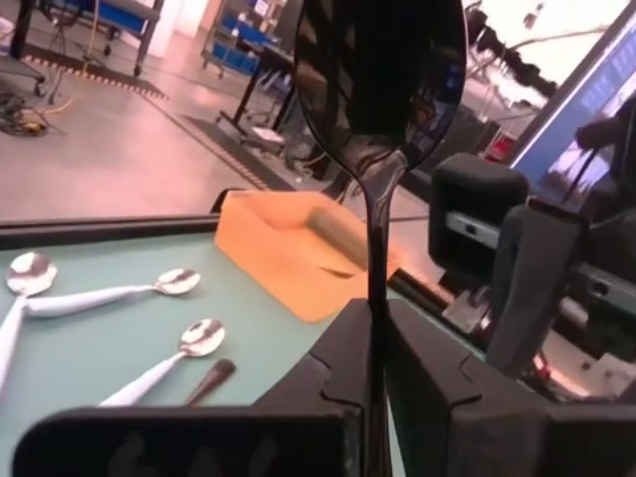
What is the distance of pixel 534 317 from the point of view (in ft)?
0.479

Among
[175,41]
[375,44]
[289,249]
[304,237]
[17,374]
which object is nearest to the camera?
[375,44]

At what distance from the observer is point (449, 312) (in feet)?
2.188

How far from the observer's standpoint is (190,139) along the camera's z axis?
3.644 meters

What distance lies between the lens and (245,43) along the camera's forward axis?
4770 millimetres

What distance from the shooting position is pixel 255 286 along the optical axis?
1.624ft

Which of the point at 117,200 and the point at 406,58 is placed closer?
the point at 406,58

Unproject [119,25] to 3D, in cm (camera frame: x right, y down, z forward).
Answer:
(-182.8, -196.6, 403.9)

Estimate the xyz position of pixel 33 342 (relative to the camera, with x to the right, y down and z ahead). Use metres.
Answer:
(-0.192, 0.071, 0.297)

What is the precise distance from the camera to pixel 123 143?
292.9cm

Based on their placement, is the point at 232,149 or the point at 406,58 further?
the point at 232,149

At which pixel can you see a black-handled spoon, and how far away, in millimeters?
(376, 80), 105 millimeters

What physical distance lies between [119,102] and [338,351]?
13.219 ft

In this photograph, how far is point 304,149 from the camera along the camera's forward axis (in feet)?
14.036

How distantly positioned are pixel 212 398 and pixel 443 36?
30.2 centimetres

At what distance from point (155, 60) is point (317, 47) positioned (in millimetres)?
5664

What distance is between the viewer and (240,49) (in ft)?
15.878

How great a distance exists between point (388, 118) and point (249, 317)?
36.1 cm
